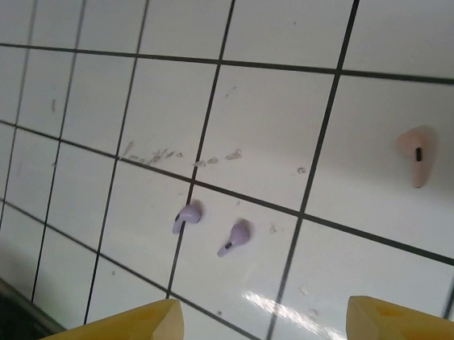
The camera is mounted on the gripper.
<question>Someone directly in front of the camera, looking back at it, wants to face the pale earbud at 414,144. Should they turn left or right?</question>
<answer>Left.</answer>
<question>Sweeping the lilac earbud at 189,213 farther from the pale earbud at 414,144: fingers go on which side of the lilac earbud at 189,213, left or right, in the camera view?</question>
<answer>Right.</answer>
